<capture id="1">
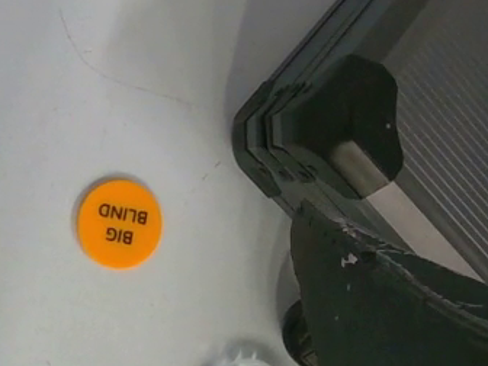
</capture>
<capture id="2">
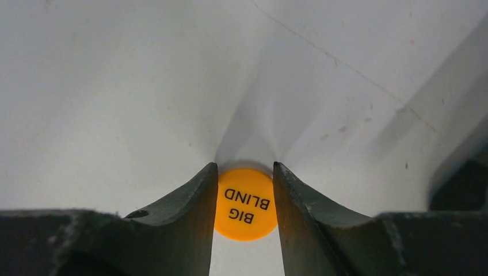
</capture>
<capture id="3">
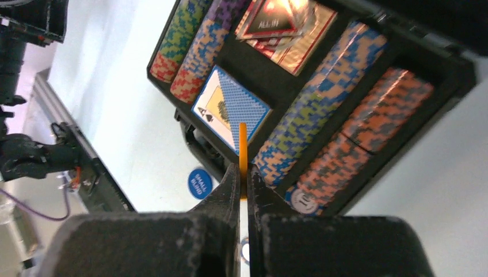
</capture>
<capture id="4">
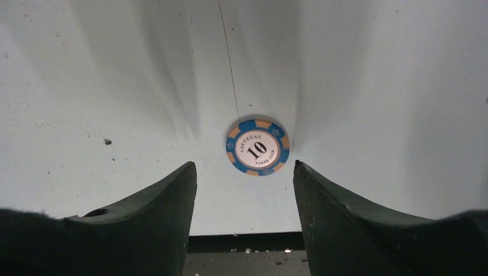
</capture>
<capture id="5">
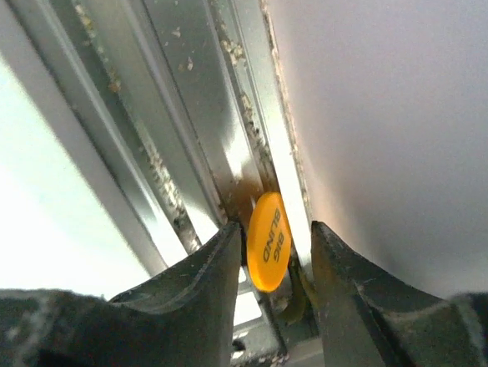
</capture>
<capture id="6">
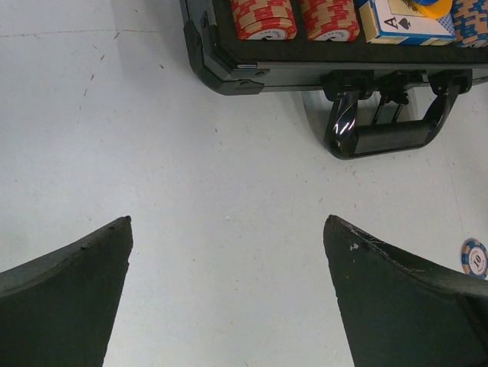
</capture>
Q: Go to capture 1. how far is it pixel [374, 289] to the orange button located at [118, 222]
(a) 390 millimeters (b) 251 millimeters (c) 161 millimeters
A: b
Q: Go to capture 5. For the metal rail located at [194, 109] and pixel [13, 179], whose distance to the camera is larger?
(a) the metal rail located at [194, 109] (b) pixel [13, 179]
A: a
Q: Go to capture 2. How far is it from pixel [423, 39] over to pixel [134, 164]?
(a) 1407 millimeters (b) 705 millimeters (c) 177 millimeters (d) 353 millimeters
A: c
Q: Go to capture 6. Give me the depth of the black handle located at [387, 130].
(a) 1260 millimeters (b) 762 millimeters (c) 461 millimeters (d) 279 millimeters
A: d
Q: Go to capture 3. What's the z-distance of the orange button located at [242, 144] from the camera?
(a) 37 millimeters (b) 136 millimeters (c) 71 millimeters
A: b
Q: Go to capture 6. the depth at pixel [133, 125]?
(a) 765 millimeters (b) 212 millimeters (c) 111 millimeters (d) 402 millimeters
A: b
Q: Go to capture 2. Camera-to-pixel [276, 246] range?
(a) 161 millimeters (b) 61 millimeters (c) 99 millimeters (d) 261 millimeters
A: a
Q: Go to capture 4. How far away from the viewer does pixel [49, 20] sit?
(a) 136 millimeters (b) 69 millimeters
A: a
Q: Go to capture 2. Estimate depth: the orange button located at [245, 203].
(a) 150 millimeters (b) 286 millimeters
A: a
